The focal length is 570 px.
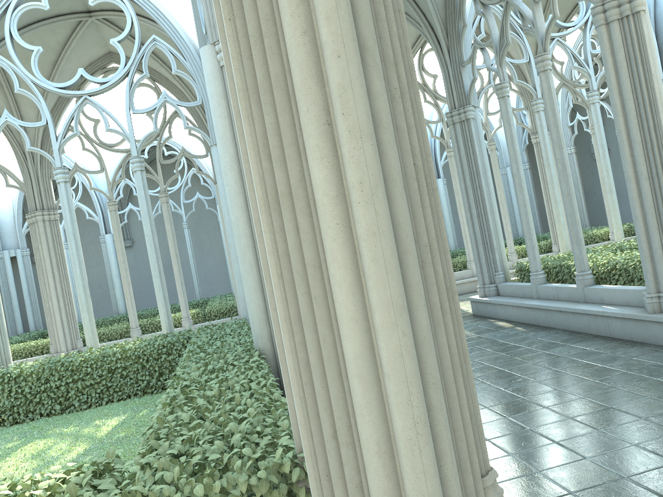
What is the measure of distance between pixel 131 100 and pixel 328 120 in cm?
919

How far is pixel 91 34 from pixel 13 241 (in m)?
11.9

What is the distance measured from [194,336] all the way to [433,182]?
23.1ft

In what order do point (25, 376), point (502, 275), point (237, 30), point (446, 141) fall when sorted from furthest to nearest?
1. point (446, 141)
2. point (502, 275)
3. point (25, 376)
4. point (237, 30)

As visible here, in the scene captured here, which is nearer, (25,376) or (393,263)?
(393,263)

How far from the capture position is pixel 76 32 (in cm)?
1266

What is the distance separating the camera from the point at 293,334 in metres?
2.11

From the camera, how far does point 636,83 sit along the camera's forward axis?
665 centimetres

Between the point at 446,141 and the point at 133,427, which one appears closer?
the point at 133,427

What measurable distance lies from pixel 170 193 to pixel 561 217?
1595 centimetres

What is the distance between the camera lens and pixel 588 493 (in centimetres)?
355

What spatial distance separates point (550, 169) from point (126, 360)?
8760mm

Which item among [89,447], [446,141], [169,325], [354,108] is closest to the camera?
[354,108]

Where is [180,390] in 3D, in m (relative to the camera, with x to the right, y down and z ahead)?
(-1.22, 1.16, 4.67)

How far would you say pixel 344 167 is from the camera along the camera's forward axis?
1952 mm

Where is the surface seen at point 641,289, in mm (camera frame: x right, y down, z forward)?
(3909, 518, 7229)

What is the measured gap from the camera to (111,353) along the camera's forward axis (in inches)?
352

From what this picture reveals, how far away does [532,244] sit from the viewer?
9.67 metres

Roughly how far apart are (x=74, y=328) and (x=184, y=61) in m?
7.55

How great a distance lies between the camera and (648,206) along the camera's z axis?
264 inches

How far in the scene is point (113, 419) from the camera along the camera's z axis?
7.81m

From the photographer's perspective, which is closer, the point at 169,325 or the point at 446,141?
the point at 169,325

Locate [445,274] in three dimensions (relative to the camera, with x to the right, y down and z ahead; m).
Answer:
(0.44, 0.10, 2.21)
